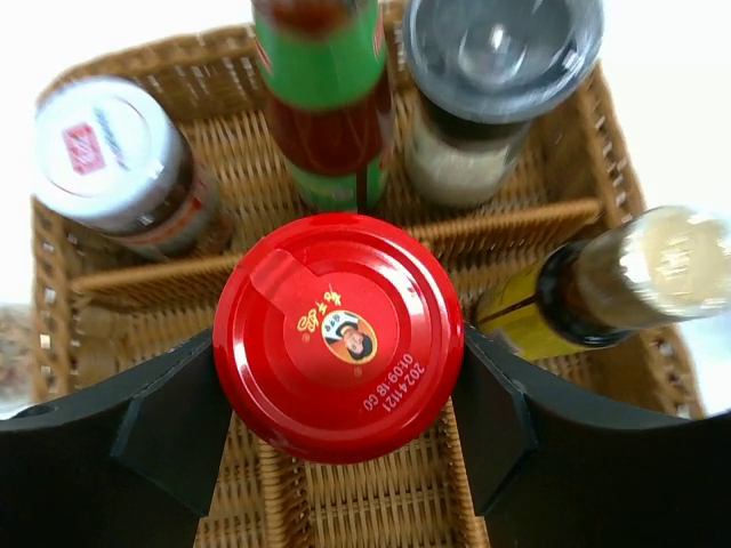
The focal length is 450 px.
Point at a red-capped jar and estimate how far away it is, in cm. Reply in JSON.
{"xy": [338, 331], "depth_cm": 11.9}
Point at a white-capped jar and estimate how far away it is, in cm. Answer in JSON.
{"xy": [120, 168], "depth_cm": 17.7}
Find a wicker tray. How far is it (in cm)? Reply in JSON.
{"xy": [110, 311], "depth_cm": 24.6}
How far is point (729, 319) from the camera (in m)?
0.26
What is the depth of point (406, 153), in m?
0.24
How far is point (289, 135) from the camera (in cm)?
16.3
